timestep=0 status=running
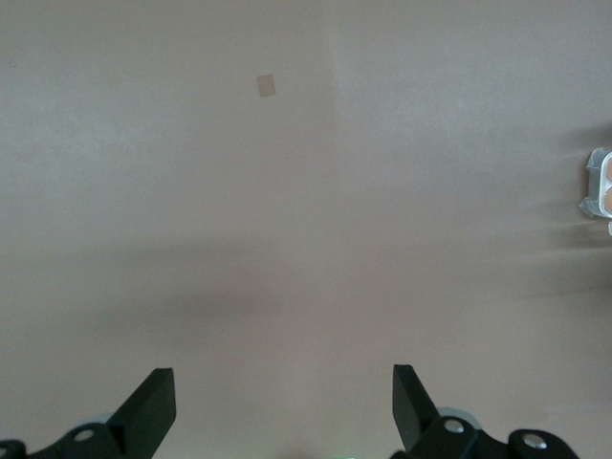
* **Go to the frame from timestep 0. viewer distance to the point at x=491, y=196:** 0.566m
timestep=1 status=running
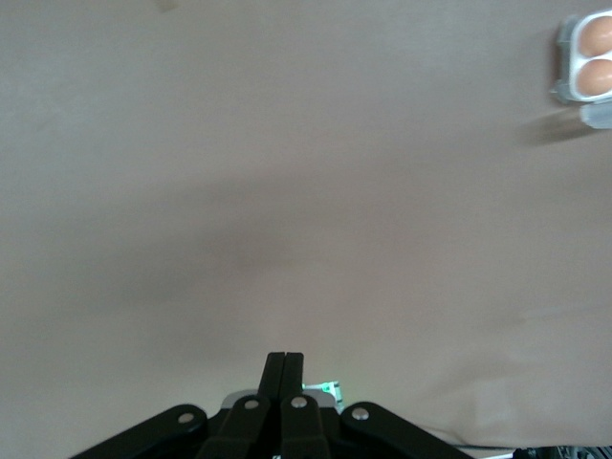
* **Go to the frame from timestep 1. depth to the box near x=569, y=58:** 0.456m
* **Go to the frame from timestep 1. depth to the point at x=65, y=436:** 0.726m
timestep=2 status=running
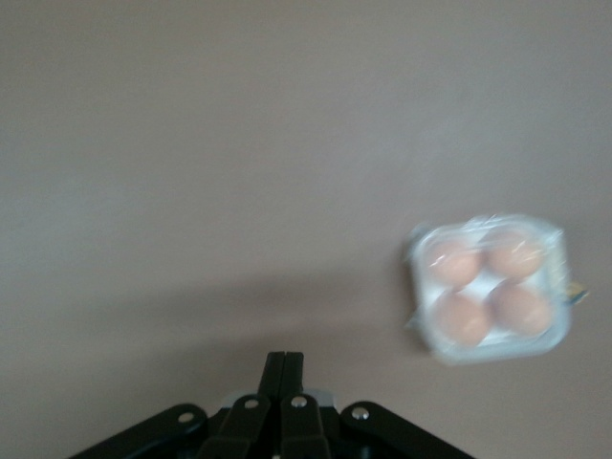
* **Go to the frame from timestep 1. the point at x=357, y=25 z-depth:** 0.462m
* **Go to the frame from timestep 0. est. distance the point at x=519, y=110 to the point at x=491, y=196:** 0.131m
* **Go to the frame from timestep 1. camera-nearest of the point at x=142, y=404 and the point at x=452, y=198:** the point at x=452, y=198
